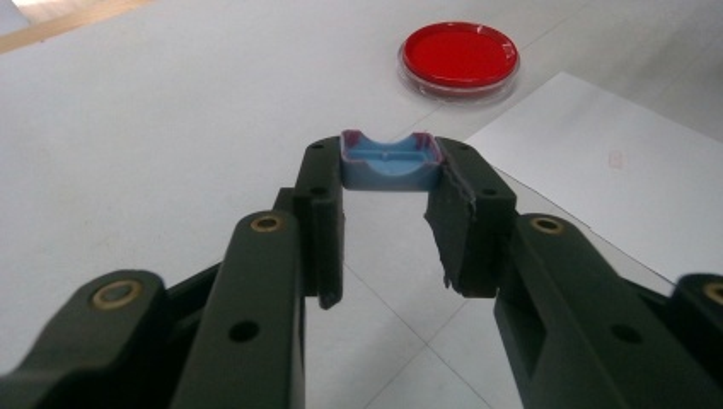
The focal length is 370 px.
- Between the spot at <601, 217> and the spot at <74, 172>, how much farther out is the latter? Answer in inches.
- approx. 1.3 inches
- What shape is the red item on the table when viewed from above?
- Round, like a disc
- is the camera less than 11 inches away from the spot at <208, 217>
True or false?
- true
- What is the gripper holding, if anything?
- The gripper is holding a small blue plastic object between its fingers.
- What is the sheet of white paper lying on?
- The pale tabletop
